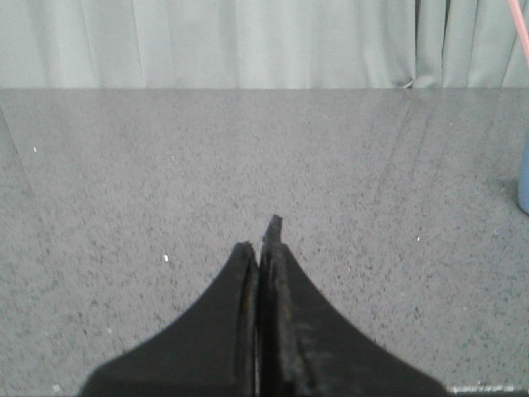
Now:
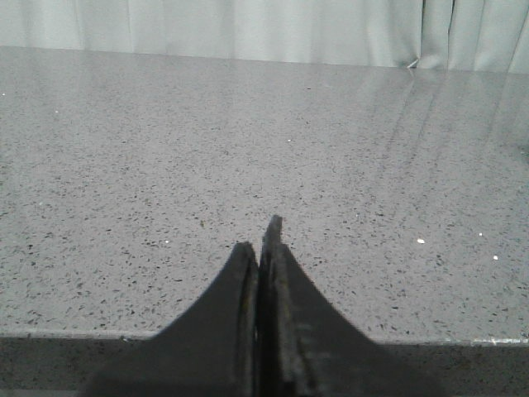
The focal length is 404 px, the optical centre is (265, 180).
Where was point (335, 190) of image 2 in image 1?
[330, 242]
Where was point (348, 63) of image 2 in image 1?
[347, 86]
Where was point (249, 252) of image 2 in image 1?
on the gripper
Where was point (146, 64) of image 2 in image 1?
[158, 102]
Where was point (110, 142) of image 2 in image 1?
[134, 199]
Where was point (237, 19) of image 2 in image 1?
[240, 52]
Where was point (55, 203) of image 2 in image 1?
[95, 269]
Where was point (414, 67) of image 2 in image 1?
[410, 87]
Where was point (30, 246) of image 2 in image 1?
[80, 315]
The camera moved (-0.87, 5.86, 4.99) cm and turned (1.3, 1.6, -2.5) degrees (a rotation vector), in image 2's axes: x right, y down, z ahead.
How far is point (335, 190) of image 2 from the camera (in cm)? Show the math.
Match in image 1: (330, 242)
Lens distortion: small
With the camera's turn undone = (330, 242) rotated by (-1.3, -1.6, 2.5) degrees = (316, 254)
Shift in y = 254 - 190 = 64 px
Pixels from centre = 254 - 180 = 74 px
Depth = (focal length * move down - pixels from centre * move ahead) / shift = (404 * 5.86 - 74 * 4.99) / 64 = (2367.44 - 369.26) / 64 = 1998.18 / 64 = 31.2 cm
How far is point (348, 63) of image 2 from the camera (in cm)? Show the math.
Match in image 1: (347, 86)
Lens distortion: small
With the camera's turn undone = (347, 86) rotated by (-1.3, -1.6, 2.5) degrees = (339, 99)
Shift in y = 99 - 63 = 36 px
Pixels from centre = 99 - 180 = -81 px
Depth = (focal length * move down - pixels from centre * move ahead) / shift = (404 * 5.86 - (-81) * 4.99) / 36 = (2367.44 - (-404.19)) / 36 = 2771.63 / 36 = 77.0 cm
